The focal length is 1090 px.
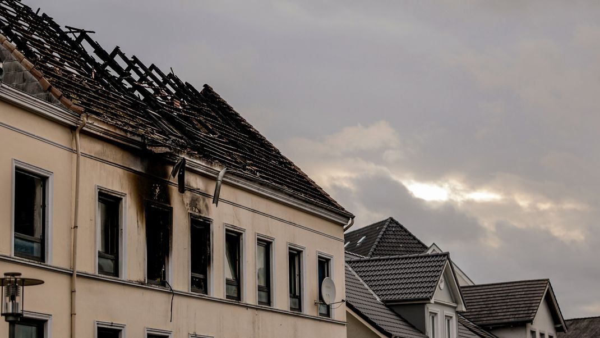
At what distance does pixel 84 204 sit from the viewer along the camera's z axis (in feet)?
67.5

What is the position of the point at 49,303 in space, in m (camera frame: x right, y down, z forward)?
(-4.40, 2.35, 19.08)

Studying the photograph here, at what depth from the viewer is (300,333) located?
27734 millimetres

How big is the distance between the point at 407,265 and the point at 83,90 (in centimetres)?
1878

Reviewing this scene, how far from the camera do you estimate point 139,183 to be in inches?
877

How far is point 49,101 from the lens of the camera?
817 inches

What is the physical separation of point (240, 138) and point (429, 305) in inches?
424

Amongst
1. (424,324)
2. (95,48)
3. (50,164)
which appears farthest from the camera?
(424,324)

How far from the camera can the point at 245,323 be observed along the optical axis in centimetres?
2542

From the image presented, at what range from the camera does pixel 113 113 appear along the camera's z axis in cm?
2255

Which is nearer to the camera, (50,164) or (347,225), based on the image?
(50,164)

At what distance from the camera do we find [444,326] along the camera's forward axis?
38.2 metres

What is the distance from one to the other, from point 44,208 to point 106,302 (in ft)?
7.45

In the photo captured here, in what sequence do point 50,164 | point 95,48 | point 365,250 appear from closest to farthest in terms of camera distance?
point 50,164 < point 95,48 < point 365,250

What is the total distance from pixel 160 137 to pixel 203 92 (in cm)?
1028

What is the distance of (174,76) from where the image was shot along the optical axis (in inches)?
1193

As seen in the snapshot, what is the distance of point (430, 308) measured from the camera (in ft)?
122

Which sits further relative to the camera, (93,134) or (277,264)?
(277,264)

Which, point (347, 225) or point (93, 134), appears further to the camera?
point (347, 225)

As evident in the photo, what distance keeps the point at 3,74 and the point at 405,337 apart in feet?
57.6

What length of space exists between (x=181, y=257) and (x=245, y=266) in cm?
277

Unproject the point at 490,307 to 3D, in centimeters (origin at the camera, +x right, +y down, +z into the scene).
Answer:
(841, 611, 4809)

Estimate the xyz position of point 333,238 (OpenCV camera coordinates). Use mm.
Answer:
(937, 1960, 30562)
